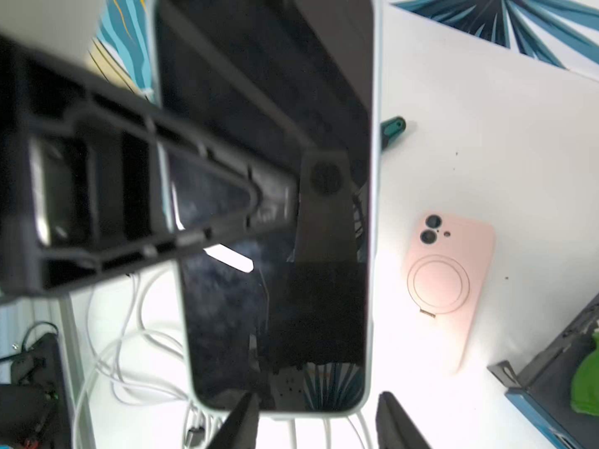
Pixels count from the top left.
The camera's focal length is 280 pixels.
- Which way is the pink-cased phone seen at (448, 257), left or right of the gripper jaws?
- Should be right.
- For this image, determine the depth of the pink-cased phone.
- It's roughly 29.0 cm from the lens.
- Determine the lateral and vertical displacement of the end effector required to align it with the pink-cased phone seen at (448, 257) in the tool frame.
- Move the gripper 13.5 cm to the right and 5.1 cm down.
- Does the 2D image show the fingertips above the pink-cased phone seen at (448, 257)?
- No.
